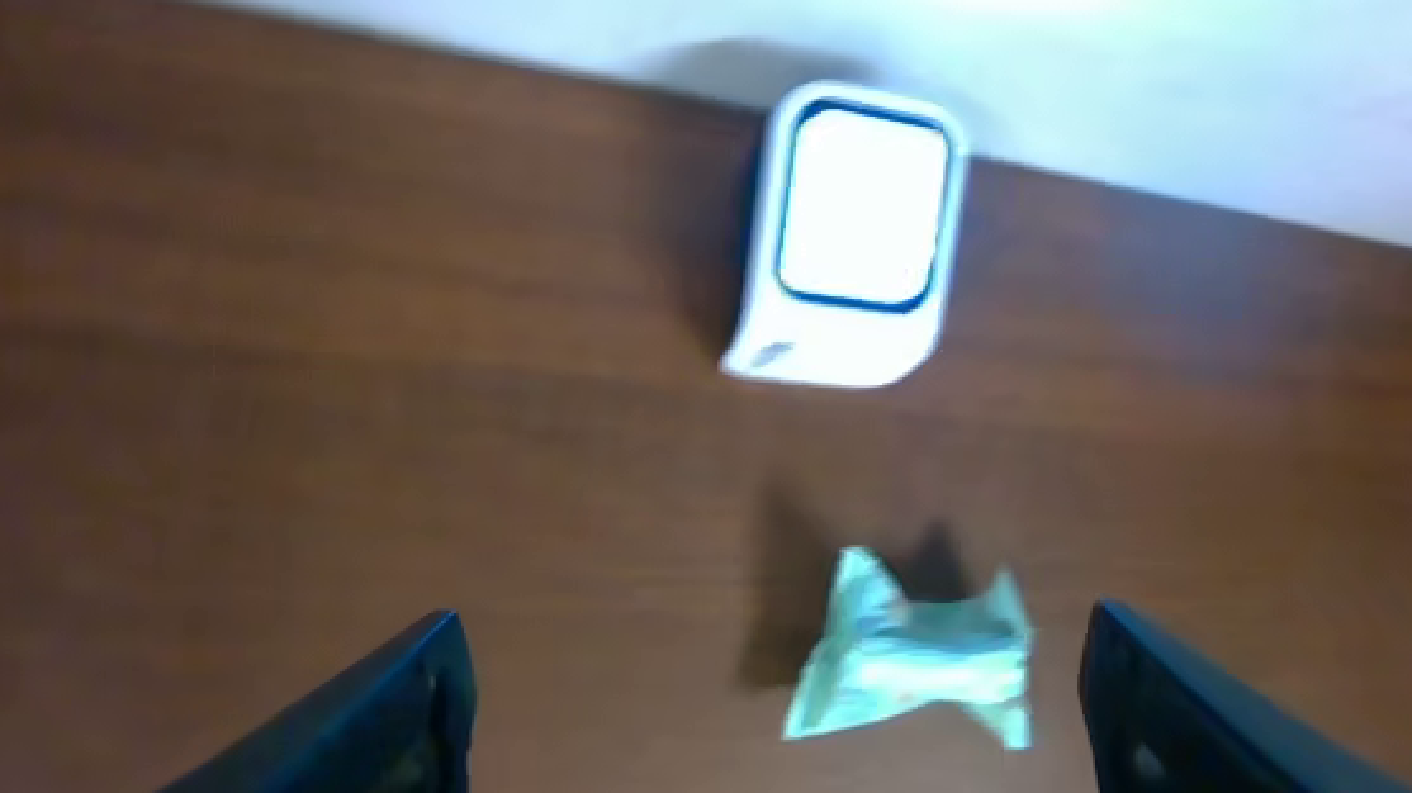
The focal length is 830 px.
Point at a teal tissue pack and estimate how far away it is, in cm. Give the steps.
Pixel: (908, 654)
Endpoints: (818, 643), (1031, 653)
Apparent span = sqrt((1031 - 818)**2 + (653 - 643)**2) = 213 px
True span ~ 9.6 cm
Distance = focal length * true span / apparent span = 830 * 9.6 / 213 = 37.4 cm
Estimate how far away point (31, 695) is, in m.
0.299
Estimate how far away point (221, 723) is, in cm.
31.4
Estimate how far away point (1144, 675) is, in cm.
7.8
